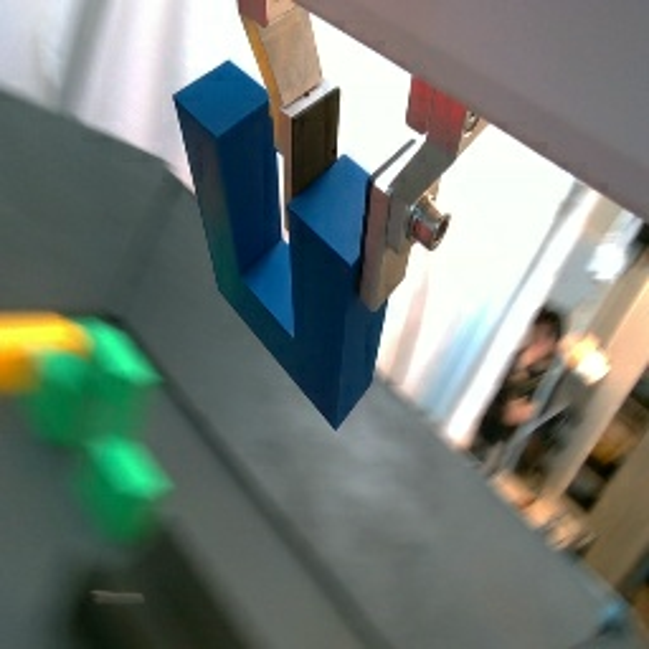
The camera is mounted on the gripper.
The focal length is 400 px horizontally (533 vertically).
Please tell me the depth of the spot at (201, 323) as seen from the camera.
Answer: Roughly 58 centimeters.
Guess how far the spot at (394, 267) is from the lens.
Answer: About 12 centimeters from the camera.
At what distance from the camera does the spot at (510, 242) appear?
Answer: Looks like 58 centimeters.
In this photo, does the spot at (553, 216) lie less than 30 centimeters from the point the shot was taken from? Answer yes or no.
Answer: no
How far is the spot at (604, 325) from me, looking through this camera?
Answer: It's roughly 325 centimeters from the lens.
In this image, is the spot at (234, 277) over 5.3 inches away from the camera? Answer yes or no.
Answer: yes
